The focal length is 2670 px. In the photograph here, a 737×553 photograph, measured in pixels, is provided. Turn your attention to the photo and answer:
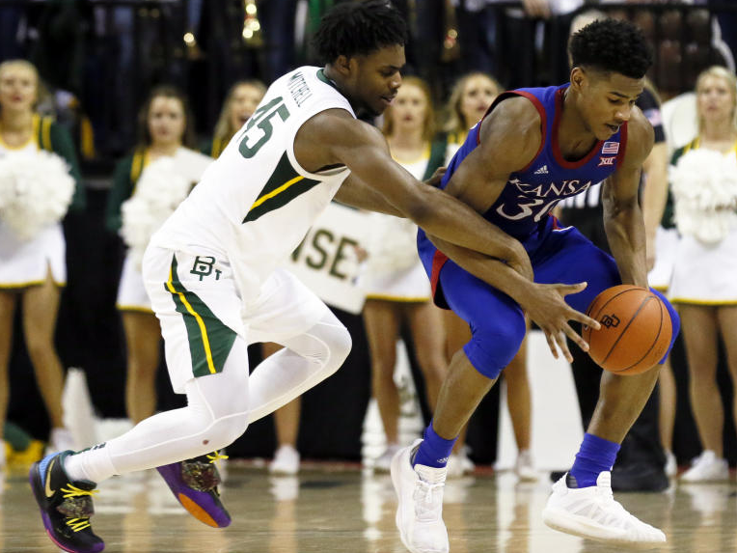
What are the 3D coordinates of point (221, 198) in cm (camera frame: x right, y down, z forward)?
(-46, -25, 839)

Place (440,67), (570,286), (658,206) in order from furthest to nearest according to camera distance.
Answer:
(440,67) > (658,206) > (570,286)

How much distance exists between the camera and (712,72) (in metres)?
14.1

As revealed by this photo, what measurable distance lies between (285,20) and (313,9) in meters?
0.25

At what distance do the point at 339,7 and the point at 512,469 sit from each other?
697 cm

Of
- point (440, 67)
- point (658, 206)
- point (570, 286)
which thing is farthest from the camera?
point (440, 67)

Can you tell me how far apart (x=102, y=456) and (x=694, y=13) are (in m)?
7.97

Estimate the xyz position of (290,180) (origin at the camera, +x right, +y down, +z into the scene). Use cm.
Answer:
(-24, -30, 825)

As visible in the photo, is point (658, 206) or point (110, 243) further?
point (110, 243)

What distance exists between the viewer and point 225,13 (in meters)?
17.0

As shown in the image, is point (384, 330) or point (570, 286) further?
point (384, 330)

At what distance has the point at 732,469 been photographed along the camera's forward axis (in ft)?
50.9

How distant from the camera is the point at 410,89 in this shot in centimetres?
1462

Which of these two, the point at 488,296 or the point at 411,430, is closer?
the point at 488,296

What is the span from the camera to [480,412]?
1554 centimetres

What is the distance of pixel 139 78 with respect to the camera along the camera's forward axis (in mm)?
17025

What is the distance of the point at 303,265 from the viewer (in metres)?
14.7

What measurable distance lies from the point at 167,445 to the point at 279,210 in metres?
0.84

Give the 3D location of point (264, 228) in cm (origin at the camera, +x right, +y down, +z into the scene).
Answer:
(-33, -15, 839)

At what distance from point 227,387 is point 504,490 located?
4.96 metres

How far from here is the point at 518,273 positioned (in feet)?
25.8

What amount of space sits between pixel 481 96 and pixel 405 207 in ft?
21.7

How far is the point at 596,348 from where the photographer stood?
26.5 feet
